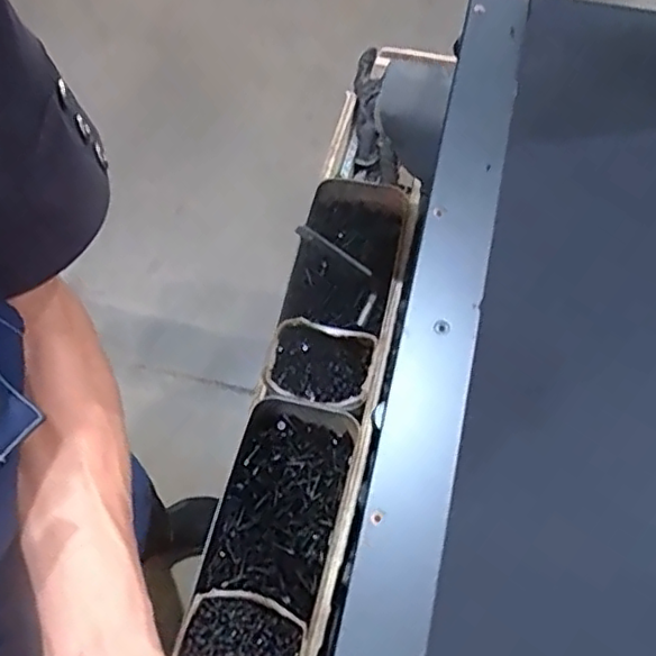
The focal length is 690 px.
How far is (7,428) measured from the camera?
0.321m

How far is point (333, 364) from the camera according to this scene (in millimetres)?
823

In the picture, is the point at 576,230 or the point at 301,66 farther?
the point at 301,66

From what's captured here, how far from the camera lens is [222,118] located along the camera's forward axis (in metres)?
1.820

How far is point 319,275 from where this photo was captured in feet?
2.884

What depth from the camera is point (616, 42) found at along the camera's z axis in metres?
0.640

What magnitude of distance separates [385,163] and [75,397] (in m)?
0.735

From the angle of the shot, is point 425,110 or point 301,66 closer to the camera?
point 425,110

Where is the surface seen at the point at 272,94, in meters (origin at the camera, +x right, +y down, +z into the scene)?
(-0.145, -0.609, 1.814)

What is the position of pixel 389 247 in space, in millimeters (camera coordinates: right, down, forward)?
(79, -104, 896)

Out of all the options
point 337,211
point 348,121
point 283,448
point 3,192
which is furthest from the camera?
point 348,121

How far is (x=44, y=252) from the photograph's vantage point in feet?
1.096

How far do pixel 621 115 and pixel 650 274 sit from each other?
14.7 cm

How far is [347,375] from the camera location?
0.819 m

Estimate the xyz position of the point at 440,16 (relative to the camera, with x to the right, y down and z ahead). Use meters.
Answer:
(0.282, -0.779, 1.733)

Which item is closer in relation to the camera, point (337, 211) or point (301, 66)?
point (337, 211)

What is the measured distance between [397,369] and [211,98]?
1525 mm

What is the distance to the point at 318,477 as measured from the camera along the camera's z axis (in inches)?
31.10

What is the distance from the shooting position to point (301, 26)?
186.9 cm

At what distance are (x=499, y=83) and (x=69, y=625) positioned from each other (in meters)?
0.553

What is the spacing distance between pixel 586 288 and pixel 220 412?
0.939m

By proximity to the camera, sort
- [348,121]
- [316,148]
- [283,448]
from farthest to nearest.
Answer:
[316,148] > [348,121] > [283,448]

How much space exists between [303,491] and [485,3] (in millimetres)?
541
